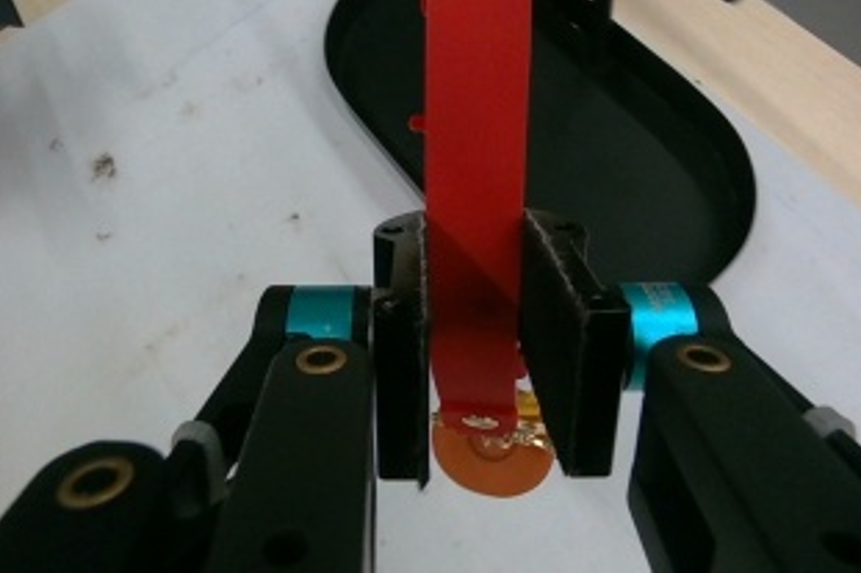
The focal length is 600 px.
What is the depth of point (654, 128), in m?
0.354
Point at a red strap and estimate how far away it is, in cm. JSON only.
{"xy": [472, 145], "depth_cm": 10.2}
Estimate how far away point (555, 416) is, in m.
0.087
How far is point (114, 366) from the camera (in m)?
0.367
